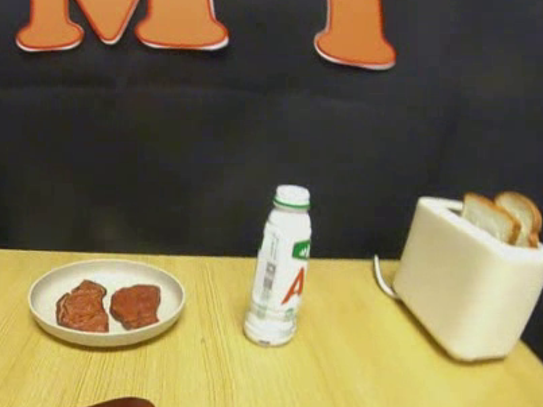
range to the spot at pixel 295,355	46 cm
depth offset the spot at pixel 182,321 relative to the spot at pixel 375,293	-15 cm
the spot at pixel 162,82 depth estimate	68 cm
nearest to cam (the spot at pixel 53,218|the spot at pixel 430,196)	the spot at pixel 53,218
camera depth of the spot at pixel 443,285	51 cm
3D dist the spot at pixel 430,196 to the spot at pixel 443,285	38 cm
